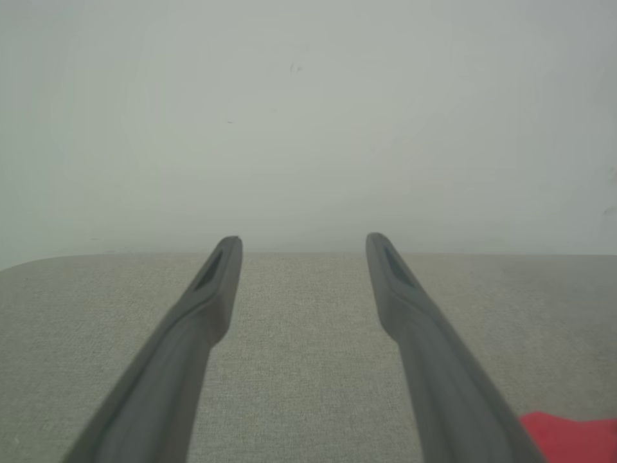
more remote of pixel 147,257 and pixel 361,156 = pixel 361,156
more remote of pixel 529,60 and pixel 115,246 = pixel 115,246
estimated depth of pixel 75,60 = 476 mm
